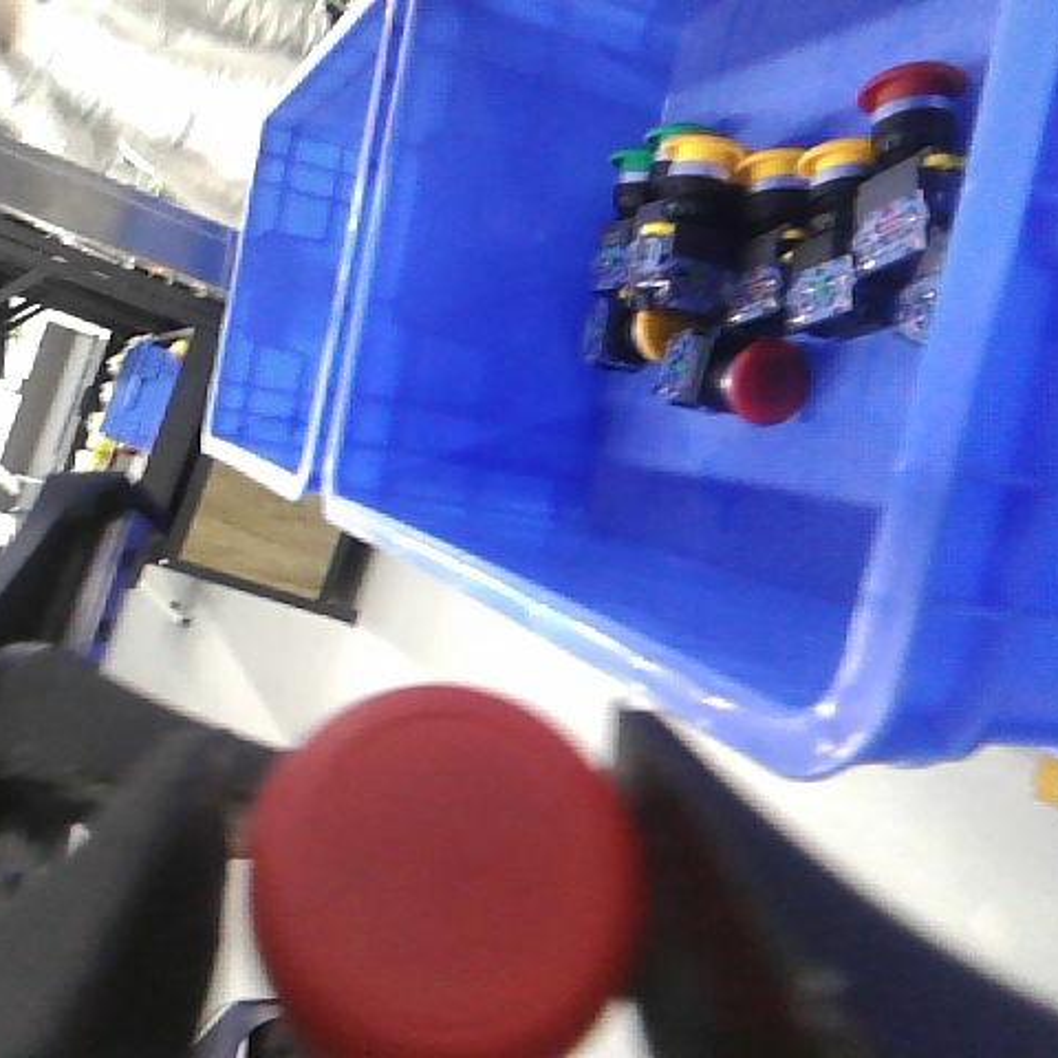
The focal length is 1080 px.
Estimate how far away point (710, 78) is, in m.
0.592
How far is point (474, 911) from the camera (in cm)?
9.2
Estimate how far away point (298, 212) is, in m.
1.026
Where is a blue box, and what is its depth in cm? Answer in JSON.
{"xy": [929, 552], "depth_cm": 20.6}
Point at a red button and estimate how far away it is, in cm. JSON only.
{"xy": [450, 871], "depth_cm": 9.5}
